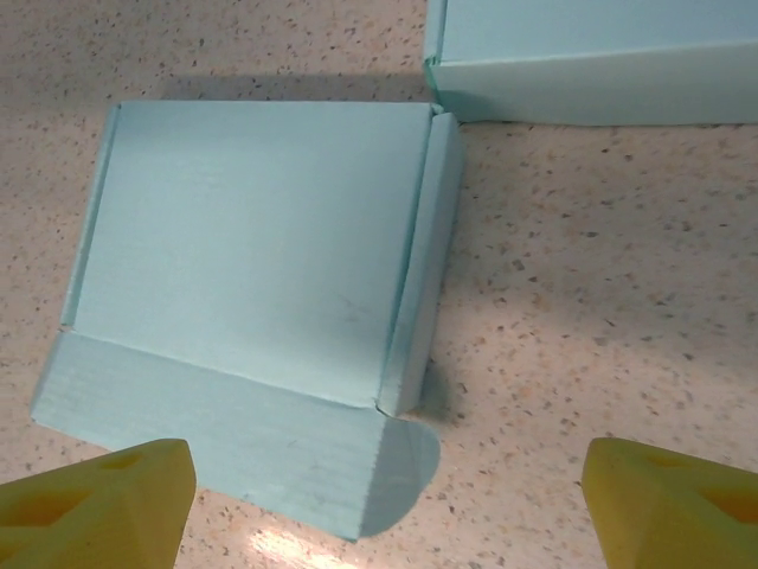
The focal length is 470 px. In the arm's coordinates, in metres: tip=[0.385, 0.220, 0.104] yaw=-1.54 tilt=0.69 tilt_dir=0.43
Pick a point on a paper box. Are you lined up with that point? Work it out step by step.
Paper box: at (249, 250)
Where the gripper would land, going straight down: (460, 415)
Offset right in the picture ≈ -0.068 m
Offset up in the picture ≈ 0.061 m
Picture right, in the arm's axes = (cos(yaw), sin(yaw)) = (cos(-1.54), sin(-1.54)) = (0.031, -1.000)
Picture up, in the arm's axes = (-sin(yaw), cos(yaw)) = (1.000, 0.031)
Move = offset right × picture right + offset up × picture up = -0.068 × (0.031, -1.000) + 0.061 × (1.000, 0.031) = (0.059, 0.070) m
Goal = tip + move = (0.385, 0.220) + (0.059, 0.070) = (0.444, 0.290) m
Length of the move = √(0.059² + 0.070²) = 0.092 m
Lined up (within 0.02 m)? 0.092 ≥ 0.02, so no
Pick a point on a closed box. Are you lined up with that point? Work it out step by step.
Closed box: at (592, 53)
Where the gripper would land, going straight down: (460, 415)
Offset right in the picture ≈ 0.051 m
Offset up in the picture ≈ 0.110 m
Picture right, in the arm's axes = (cos(yaw), sin(yaw)) = (cos(-1.54), sin(-1.54)) = (0.031, -1.000)
Picture up, in the arm's axes = (-sin(yaw), cos(yaw)) = (1.000, 0.031)
Move = offset right × picture right + offset up × picture up = 0.051 × (0.031, -1.000) + 0.110 × (1.000, 0.031) = (0.112, -0.048) m
Goal = tip + move = (0.385, 0.220) + (0.112, -0.048) = (0.497, 0.172) m
Length of the move = √(0.112² + (-0.048)²) = 0.122 m
Lined up (within 0.02 m)? 0.122 ≥ 0.02, so no
